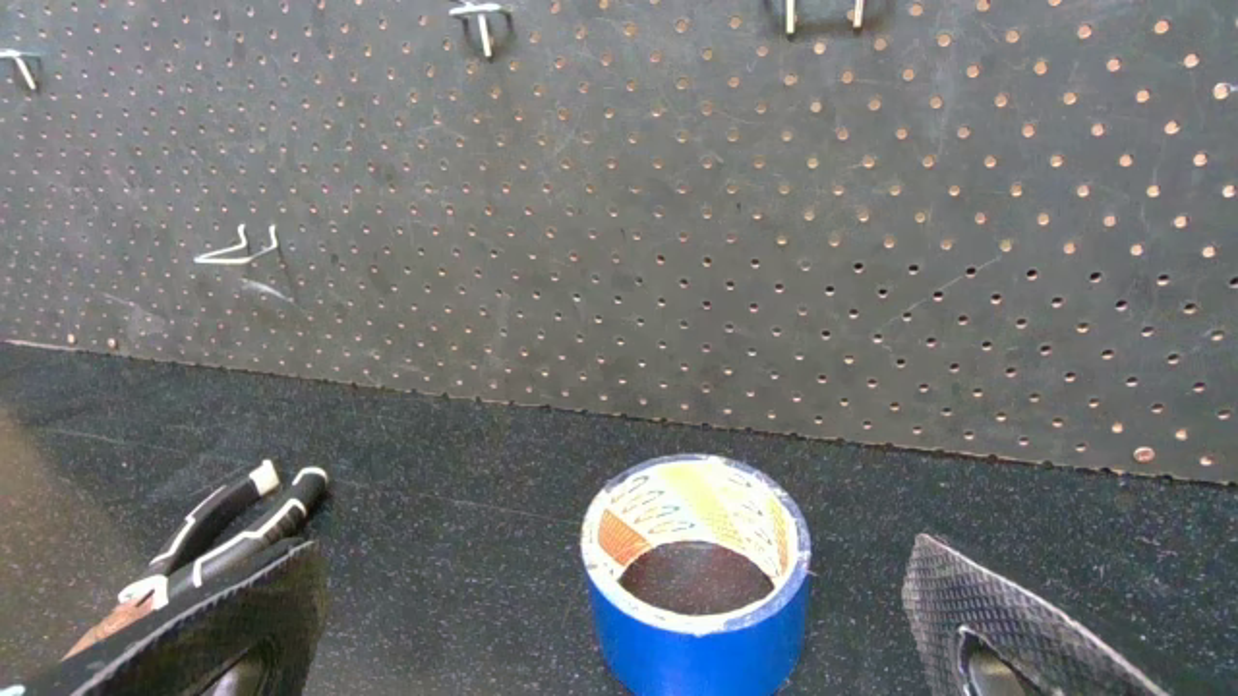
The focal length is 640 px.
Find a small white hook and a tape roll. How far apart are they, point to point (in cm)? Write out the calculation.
Small white hook: at (207, 258), depth ≈ 45.7 cm
Tape roll: at (689, 495), depth ≈ 29.0 cm
Offset across the image ≈ 35.6 cm
Depth offset = 45.7 − 29.0 = 16.7 cm
Total distance = √(offset across the image² + depth offset²) = √(35.6² + 16.7²) = 39.3 cm
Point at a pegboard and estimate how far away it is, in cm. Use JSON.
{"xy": [865, 234], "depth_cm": 31.5}
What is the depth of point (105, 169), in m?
0.457
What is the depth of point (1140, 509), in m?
0.302
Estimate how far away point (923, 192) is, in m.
0.299
